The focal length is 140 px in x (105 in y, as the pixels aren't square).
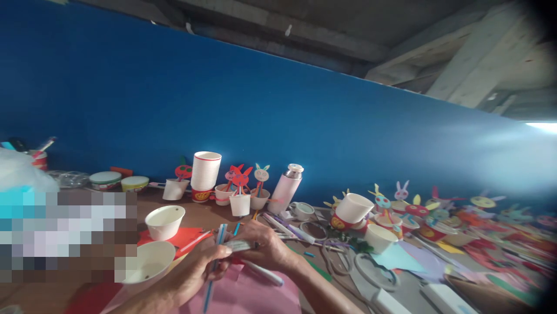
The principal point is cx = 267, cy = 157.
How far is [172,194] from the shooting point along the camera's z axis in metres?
0.416

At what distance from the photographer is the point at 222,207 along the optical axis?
45.7cm

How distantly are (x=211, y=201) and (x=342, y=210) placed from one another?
433 millimetres

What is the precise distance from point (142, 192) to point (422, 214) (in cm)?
93.6

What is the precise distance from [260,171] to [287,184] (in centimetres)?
10.7

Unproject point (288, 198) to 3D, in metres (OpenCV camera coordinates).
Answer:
(0.069, 0.179, 0.444)

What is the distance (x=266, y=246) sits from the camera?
229mm

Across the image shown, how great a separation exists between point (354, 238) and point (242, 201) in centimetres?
38.3

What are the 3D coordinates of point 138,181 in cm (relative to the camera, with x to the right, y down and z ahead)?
(-41.1, 10.3, 43.6)

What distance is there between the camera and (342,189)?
53.9 cm

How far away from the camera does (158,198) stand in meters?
0.442

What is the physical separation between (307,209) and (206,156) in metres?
0.415

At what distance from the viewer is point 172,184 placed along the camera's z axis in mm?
414

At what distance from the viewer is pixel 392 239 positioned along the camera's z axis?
1.228 ft

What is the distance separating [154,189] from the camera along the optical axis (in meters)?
0.452

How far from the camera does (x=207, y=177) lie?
16.11 inches

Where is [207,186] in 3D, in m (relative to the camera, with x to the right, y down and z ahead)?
(-0.187, 0.122, 0.428)

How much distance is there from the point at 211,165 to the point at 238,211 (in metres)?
0.205
